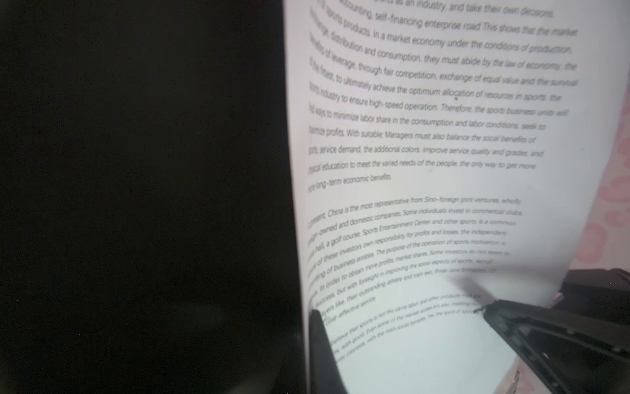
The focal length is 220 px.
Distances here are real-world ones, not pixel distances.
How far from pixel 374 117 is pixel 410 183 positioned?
0.038 m

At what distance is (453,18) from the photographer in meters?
0.093

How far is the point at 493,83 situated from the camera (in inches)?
4.14

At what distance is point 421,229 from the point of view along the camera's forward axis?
122 millimetres

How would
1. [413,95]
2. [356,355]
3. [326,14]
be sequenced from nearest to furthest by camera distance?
[326,14] → [413,95] → [356,355]

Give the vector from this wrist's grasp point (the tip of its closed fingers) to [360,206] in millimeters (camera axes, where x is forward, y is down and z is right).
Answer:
(9, -47, 26)

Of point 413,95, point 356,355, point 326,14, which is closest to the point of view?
point 326,14

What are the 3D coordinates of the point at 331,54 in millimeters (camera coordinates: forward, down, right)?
(80, -48, 9)

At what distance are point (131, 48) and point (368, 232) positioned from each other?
0.104 metres

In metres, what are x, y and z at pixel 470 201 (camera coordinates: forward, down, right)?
(0.124, 0.002, 0.092)

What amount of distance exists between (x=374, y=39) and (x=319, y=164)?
0.052 m

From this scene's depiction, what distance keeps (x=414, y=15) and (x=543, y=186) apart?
118mm

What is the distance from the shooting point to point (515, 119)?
0.113 metres

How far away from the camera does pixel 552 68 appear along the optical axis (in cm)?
10.8

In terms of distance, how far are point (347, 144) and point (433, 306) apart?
0.118 m

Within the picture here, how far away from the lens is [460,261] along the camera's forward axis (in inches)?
5.39

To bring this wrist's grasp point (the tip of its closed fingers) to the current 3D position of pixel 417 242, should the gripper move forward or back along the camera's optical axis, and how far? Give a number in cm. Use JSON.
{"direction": "forward", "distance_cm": 3.0}

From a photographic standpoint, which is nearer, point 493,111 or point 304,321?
point 304,321

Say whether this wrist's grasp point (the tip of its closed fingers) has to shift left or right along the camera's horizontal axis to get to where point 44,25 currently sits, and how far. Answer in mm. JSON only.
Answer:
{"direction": "left", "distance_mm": 51}

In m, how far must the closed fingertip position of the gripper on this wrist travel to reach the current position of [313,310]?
0.008

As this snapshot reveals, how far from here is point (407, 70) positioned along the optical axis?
95 millimetres

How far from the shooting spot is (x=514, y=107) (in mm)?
111

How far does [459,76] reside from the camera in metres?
0.101

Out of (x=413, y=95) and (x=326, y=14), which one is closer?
(x=326, y=14)

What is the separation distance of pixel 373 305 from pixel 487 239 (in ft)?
0.265

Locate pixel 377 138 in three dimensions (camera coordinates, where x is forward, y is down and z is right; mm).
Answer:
(99, -24, 32)
